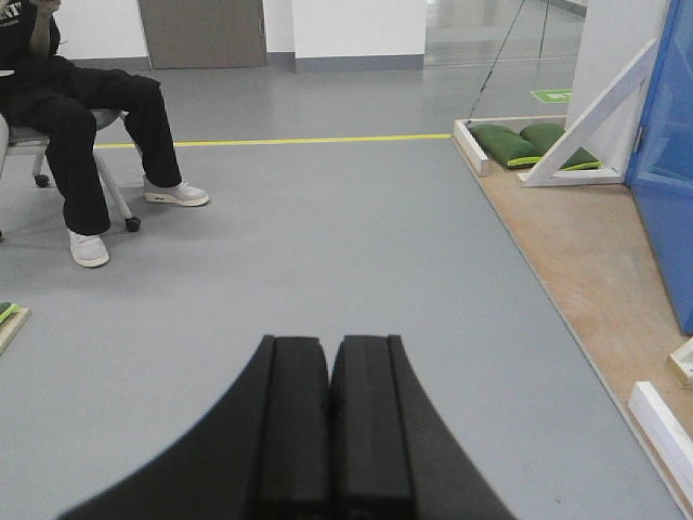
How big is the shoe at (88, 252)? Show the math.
True size ≈ 11.1 cm
Opposite edges: (88, 235), (88, 267)
Size in the image = 267 - 235 = 32 px
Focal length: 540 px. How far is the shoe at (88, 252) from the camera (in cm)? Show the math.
Distance = focal length · true size / size in the image = 540 · 11.1 / 32 = 187.3 cm
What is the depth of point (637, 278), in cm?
164.3
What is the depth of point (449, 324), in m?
1.510
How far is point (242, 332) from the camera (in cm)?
151.1
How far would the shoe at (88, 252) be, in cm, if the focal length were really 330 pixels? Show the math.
Distance = focal length · true size / size in the image = 330 · 11.1 / 32 = 114.5 cm
